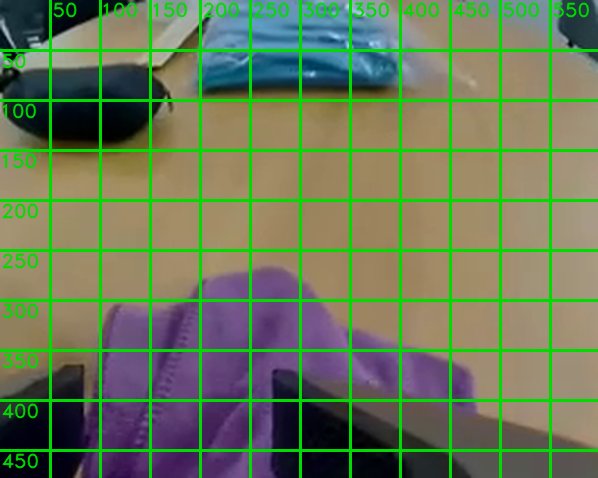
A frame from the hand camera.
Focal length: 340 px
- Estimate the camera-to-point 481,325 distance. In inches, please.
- About 7.4 inches
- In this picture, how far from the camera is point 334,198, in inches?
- About 9.1 inches
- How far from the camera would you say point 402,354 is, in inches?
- About 6.5 inches
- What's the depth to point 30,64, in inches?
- About 14.1 inches
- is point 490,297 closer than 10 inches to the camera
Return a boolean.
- True
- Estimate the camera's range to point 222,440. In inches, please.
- About 5.3 inches
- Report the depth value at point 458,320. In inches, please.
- About 7.4 inches
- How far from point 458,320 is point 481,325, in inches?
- About 0.5 inches
